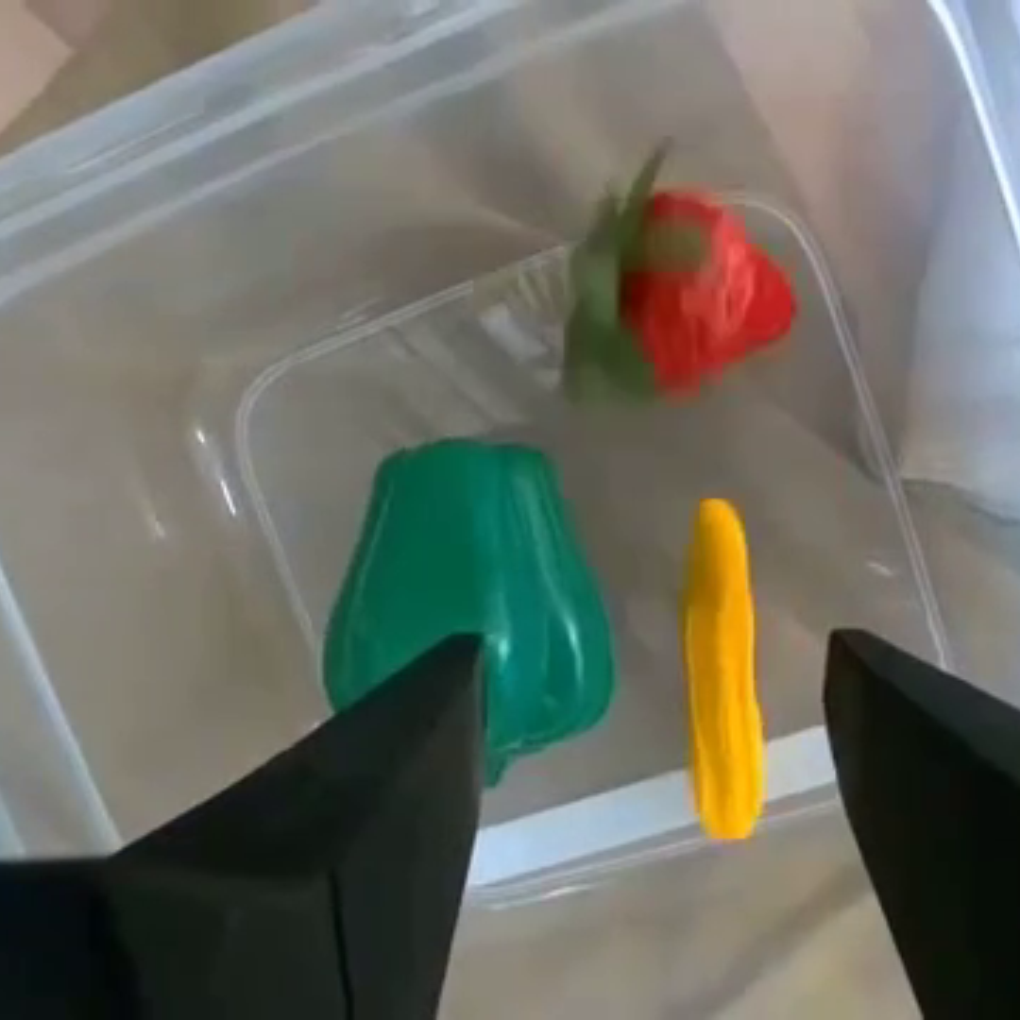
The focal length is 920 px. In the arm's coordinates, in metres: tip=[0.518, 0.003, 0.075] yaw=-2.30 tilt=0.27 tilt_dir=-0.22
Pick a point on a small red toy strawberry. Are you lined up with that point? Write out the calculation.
Small red toy strawberry: pixel (687, 298)
Going straight down, the gripper lands at: (685, 561)
Offset right in the image ≈ 0.001 m
Offset up in the image ≈ 0.049 m
Image right, in the arm's axes = (cos(yaw), sin(yaw)) = (cos(-2.30), sin(-2.30)) = (-0.666, -0.746)
Image up, in the arm's axes = (-sin(yaw), cos(yaw)) = (0.746, -0.666)
Move = offset right × image right + offset up × image up = 0.001 × (-0.666, -0.746) + 0.049 × (0.746, -0.666) = (0.036, -0.033) m
Goal = tip + move = (0.518, 0.003) + (0.036, -0.033) = (0.554, -0.030) m
Length of the move = √(0.036² + (-0.033)²) = 0.049 m
Lined up (within 0.02 m)? 0.049 ≥ 0.02, so no
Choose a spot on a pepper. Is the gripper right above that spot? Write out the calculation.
Pepper: pixel (466, 565)
Going straight down, the gripper lands at: (685, 561)
Offset right in the image ≈ -0.031 m
Offset up in the image ≈ 0.007 m
Image right, in the arm's axes = (cos(yaw), sin(yaw)) = (cos(-2.30), sin(-2.30)) = (-0.666, -0.746)
Image up, in the arm's axes = (-sin(yaw), cos(yaw)) = (0.746, -0.666)
Move = offset right × image right + offset up × image up = -0.031 × (-0.666, -0.746) + 0.007 × (0.746, -0.666) = (0.026, 0.018) m
Goal = tip + move = (0.518, 0.003) + (0.026, 0.018) = (0.544, 0.021) m
Length of the move = √(0.026² + 0.018²) = 0.032 m
Lined up (within 0.02 m)? 0.032 ≥ 0.02, so no
